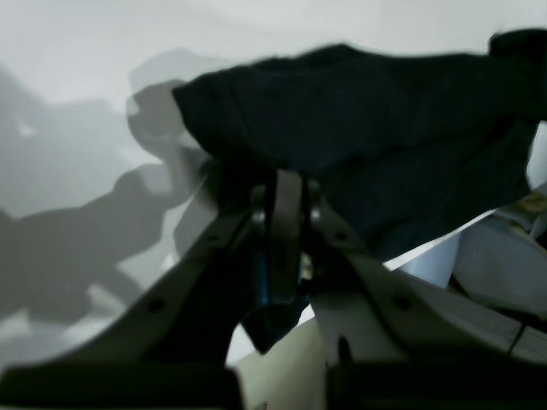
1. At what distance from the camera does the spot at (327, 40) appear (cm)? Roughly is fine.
Roughly 18 cm
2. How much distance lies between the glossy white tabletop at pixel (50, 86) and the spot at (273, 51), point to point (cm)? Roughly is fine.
Roughly 10 cm
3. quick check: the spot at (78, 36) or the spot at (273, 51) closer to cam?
The spot at (78, 36)
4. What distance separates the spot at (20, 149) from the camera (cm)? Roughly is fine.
Roughly 11 cm
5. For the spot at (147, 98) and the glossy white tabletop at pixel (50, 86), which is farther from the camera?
The spot at (147, 98)
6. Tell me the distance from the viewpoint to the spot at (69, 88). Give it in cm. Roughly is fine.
Roughly 11 cm
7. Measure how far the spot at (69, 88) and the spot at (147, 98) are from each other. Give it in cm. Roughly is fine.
Roughly 3 cm
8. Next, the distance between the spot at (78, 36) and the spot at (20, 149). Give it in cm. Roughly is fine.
Roughly 4 cm
